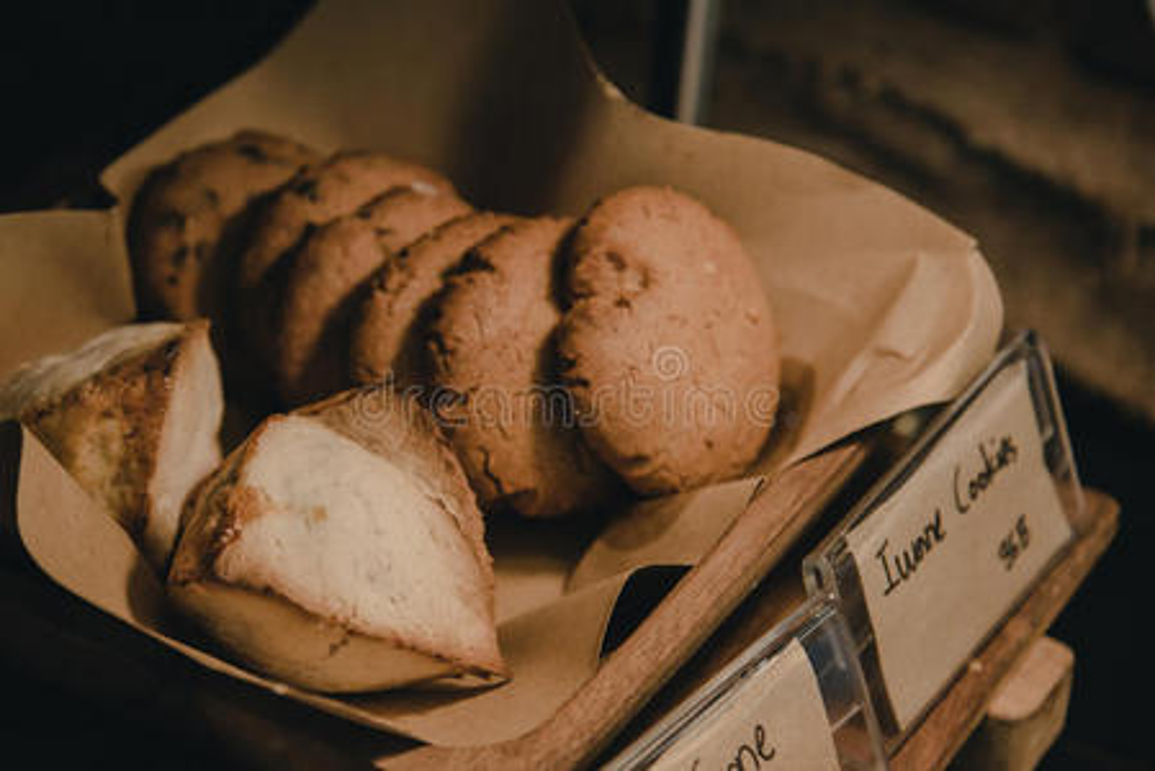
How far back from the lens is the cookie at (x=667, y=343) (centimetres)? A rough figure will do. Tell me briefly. Estimated at 46 cm.
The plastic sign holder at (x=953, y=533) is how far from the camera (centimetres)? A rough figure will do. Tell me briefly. Depth: 45 cm.
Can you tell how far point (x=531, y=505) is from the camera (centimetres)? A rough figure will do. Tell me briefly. About 47 cm from the camera.
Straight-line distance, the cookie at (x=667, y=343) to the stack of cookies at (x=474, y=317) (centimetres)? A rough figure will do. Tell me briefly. Best guess: 5 cm.
